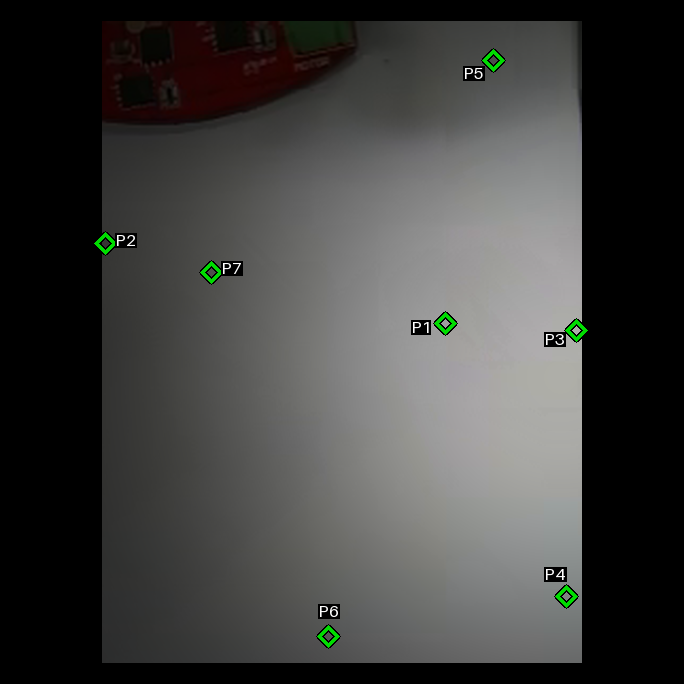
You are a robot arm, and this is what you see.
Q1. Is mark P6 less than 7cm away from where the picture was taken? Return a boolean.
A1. false

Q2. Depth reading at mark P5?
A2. about 14.2cm

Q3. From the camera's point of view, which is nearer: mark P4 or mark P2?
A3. mark P4

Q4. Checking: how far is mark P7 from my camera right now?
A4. about 13.7cm

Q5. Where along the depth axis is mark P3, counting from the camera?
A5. about 12.5cm

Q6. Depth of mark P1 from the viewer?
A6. about 12.9cm

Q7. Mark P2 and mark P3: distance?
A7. about 7.8cm

